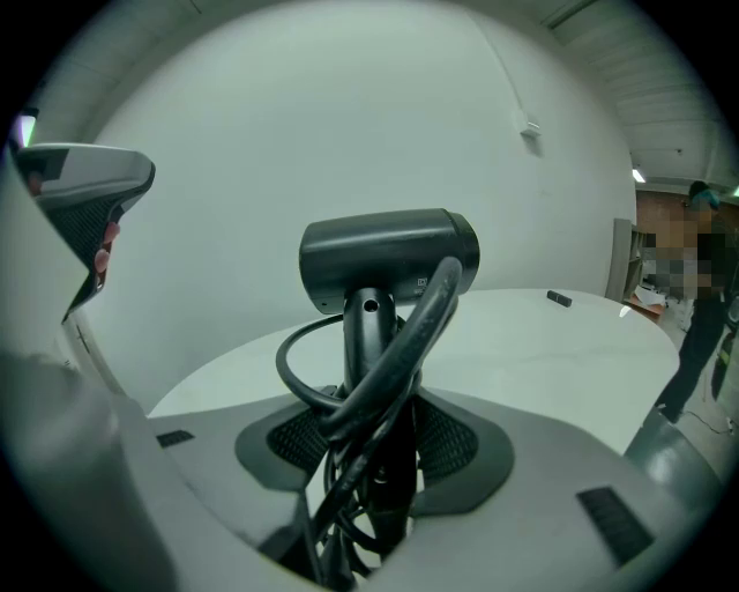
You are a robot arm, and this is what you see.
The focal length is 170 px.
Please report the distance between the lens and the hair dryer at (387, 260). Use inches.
4.3in
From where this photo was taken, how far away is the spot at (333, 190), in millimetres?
413mm
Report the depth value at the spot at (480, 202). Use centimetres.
44.9cm
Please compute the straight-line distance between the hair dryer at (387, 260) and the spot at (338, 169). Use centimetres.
43.5cm
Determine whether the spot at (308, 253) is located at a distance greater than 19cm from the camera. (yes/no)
no
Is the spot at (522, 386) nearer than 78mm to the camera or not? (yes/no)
no
